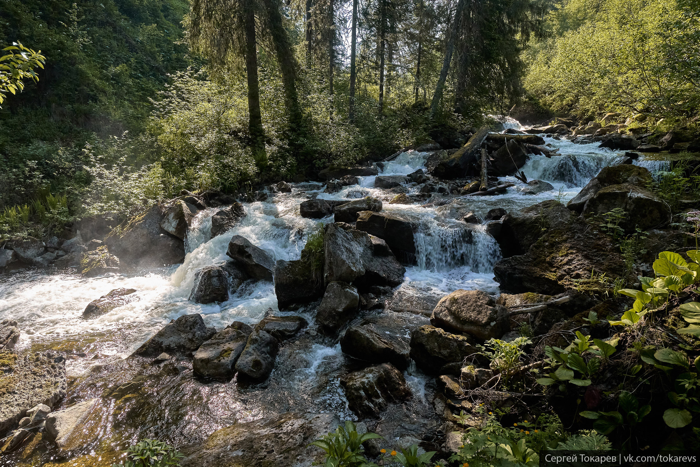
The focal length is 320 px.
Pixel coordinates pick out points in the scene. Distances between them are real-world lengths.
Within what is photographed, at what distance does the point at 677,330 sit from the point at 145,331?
746 cm

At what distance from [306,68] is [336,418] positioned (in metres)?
18.8

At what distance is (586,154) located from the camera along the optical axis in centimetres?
1303

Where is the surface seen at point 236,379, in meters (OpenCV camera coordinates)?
(-1.65, 2.13, 4.73)

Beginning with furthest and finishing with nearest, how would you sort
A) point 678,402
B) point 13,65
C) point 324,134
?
point 324,134 > point 13,65 > point 678,402

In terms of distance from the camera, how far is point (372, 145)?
17.9 meters

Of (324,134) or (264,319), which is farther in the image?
(324,134)

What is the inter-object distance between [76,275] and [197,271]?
3787 mm

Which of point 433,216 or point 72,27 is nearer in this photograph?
point 433,216

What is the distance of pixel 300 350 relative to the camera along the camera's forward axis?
17.8ft

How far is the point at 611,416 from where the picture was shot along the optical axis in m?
2.31

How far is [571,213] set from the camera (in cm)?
632

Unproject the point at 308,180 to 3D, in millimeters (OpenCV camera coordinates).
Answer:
(-1944, -2487, 15195)

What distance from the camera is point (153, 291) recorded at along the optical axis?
7953 millimetres

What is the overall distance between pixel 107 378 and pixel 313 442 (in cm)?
421

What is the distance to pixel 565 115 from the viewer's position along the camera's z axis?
26.0 metres

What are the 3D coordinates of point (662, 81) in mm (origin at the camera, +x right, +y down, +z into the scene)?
(12951, -6281, 13453)

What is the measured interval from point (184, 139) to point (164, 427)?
12380 mm

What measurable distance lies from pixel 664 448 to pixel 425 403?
243 centimetres

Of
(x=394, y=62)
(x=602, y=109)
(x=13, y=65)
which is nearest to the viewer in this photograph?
(x=13, y=65)

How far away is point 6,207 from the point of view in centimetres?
1023

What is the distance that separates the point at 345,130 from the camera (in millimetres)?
16781
